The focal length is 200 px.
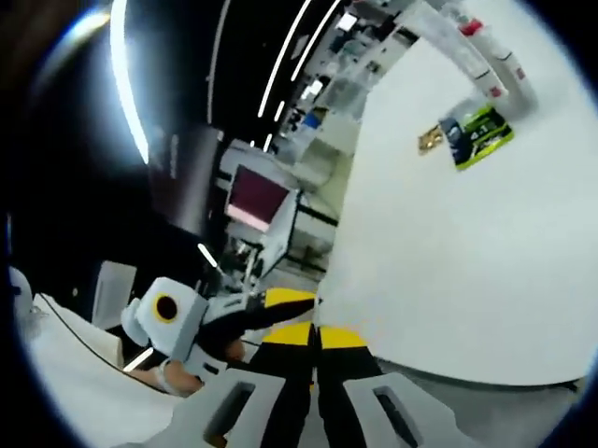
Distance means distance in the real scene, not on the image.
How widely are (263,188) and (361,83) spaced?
158.2 cm

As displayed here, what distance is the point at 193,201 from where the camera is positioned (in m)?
0.710

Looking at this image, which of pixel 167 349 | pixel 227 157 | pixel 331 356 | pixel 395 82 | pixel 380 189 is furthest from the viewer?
pixel 227 157

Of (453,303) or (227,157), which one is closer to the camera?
(453,303)

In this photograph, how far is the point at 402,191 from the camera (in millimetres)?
353

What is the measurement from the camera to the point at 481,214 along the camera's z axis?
6.84 inches

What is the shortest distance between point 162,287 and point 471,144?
0.429m

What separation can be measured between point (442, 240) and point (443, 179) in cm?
10.4

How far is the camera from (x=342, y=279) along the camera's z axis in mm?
443

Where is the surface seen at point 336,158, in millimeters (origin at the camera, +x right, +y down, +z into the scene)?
(494, -1454, 3622)

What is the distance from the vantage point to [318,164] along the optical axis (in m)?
3.541

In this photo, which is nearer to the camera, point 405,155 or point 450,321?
point 450,321

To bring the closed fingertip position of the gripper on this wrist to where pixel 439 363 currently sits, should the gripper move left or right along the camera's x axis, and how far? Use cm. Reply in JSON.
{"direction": "right", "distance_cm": 13.0}

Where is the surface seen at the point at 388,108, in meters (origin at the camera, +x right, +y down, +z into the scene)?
(0.272, -0.442, 0.562)

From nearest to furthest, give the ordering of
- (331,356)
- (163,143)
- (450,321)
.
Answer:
(331,356)
(450,321)
(163,143)

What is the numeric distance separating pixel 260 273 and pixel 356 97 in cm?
182.1

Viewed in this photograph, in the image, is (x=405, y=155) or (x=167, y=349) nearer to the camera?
(x=167, y=349)

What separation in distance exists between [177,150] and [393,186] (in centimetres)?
68.8

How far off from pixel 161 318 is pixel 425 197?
15.17 inches

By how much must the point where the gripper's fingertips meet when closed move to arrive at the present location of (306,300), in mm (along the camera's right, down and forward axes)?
(-15, -2, 24)

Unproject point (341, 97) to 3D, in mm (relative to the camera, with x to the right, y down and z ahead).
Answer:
(299, -1350, 1617)

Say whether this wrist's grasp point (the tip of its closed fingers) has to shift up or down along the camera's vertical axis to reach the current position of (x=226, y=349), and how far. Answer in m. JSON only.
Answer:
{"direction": "down", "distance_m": 0.076}

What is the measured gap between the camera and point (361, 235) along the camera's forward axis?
1.454 ft

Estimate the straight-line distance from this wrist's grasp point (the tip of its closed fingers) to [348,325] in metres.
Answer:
0.255

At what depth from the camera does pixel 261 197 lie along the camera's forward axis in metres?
0.742

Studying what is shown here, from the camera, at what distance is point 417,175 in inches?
12.74

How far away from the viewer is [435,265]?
222 millimetres
